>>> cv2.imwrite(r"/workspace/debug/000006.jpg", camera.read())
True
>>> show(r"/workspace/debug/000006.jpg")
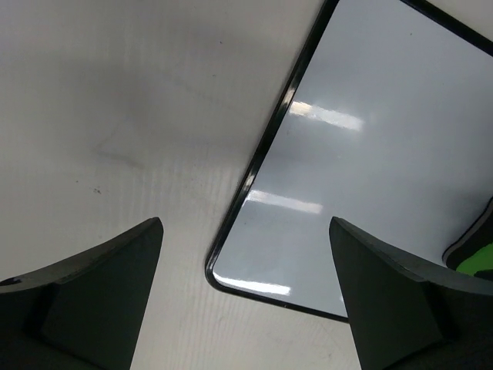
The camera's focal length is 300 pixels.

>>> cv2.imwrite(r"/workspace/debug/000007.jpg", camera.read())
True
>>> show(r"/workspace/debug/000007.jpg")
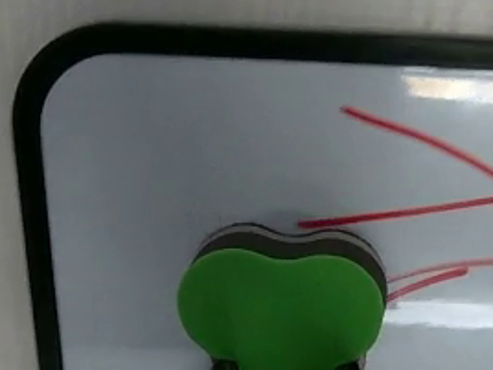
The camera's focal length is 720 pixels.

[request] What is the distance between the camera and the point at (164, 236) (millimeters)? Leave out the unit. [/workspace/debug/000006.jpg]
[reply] 199
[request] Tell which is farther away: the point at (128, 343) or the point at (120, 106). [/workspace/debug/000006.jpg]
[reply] point at (120, 106)
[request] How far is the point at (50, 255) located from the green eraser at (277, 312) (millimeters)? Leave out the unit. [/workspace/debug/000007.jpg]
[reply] 53
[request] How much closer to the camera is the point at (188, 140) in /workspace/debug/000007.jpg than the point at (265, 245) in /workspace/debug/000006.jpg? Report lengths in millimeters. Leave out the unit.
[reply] 59
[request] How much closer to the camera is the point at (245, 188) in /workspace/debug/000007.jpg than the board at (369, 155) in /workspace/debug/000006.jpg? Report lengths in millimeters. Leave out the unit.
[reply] 35
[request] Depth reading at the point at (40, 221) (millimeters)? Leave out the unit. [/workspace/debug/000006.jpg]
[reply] 188
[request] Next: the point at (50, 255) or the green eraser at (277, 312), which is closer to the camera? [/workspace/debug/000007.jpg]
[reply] green eraser at (277, 312)
